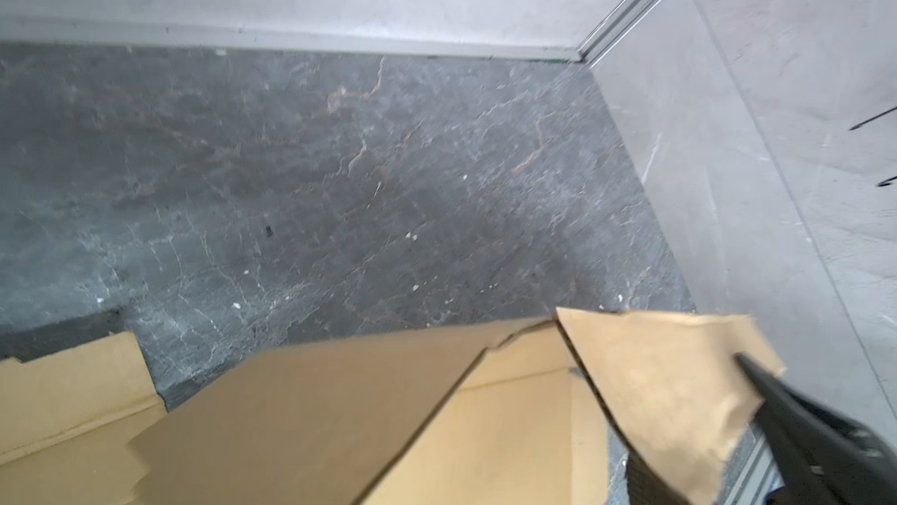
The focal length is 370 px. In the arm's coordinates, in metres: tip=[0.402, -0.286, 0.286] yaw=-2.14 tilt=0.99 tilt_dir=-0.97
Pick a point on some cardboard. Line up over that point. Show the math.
Cardboard: at (55, 412)
Spot straight below the gripper: (322, 437)
Gap right in the image ≈ -0.159 m
Gap up in the image ≈ 0.016 m
Image right, in the arm's axes = (cos(yaw), sin(yaw)) = (cos(-2.14), sin(-2.14)) = (-0.539, -0.842)
Image up, in the arm's axes = (-sin(yaw), cos(yaw)) = (0.842, -0.539)
Move = gap right × image right + gap up × image up = -0.159 × (-0.539, -0.842) + 0.016 × (0.842, -0.539) = (0.099, 0.125) m
Target = tip + move = (0.402, -0.286) + (0.099, 0.125) = (0.501, -0.161) m
Distance to move = √(0.099² + 0.125²) = 0.159 m
Lined up already (within 0.02 m)? 0.159 ≥ 0.02, so no
